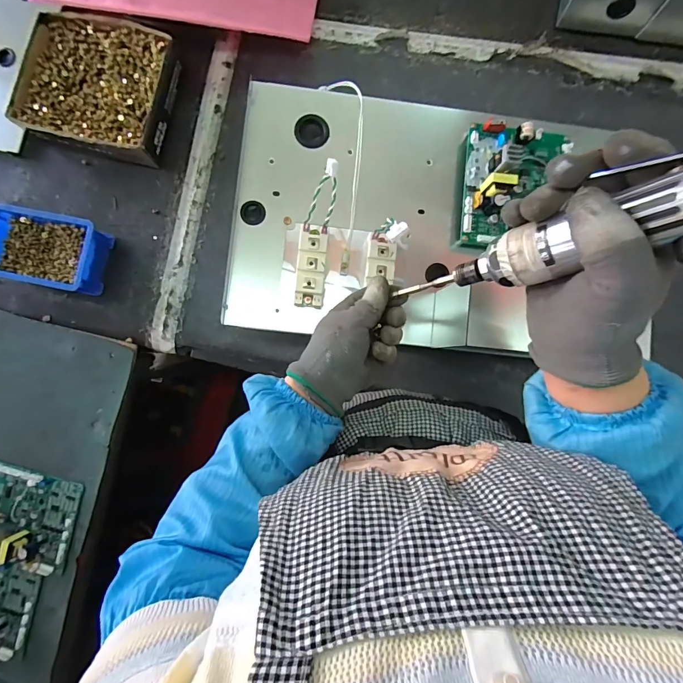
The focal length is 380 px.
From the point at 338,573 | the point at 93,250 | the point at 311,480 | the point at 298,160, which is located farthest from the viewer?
the point at 93,250

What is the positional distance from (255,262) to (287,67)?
33.3 centimetres

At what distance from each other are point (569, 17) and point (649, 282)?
1.814 ft

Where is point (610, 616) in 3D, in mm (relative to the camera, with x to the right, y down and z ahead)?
(120, 122, 174)

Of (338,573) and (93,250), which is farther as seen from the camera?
(93,250)

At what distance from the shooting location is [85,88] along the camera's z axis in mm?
550

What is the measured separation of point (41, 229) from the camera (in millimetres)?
540

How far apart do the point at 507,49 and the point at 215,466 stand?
2.207 feet

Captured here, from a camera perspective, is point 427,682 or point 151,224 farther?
point 151,224

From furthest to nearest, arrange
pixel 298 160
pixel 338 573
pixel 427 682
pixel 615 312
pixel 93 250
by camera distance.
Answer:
pixel 93 250, pixel 298 160, pixel 615 312, pixel 338 573, pixel 427 682

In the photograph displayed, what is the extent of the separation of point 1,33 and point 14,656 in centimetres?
95.5

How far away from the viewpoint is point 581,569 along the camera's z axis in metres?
0.191

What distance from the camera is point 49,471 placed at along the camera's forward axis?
557 mm

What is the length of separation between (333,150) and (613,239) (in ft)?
1.200

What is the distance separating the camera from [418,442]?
35.5cm

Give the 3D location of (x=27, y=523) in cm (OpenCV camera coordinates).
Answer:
(-45.5, 26.3, 54.7)

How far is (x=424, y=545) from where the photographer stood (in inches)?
7.84

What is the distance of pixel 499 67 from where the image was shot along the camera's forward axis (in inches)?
21.55

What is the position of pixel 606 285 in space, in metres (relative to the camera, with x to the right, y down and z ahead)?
(0.149, -0.032, 0.216)

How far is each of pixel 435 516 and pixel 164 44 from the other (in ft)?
2.222

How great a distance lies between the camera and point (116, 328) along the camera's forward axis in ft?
1.822

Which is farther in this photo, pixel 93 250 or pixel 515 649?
pixel 93 250

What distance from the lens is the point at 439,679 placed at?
156mm
